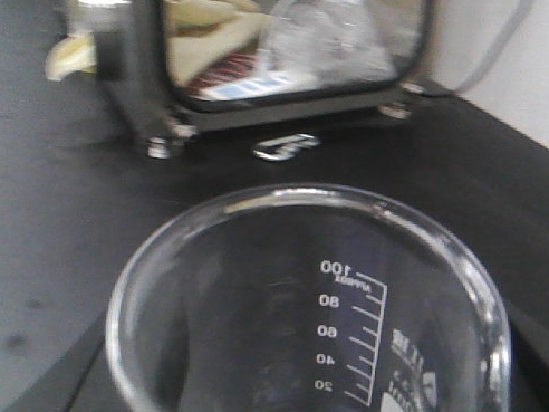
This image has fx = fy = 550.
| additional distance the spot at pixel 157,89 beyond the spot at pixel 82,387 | 57 centimetres |
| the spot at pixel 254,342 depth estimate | 13 centimetres |
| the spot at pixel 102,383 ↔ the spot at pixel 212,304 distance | 4 centimetres |
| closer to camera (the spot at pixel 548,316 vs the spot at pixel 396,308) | The spot at pixel 396,308 |
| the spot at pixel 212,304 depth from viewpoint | 12 centimetres |
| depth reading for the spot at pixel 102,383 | 9 centimetres |
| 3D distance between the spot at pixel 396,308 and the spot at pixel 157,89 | 58 centimetres |
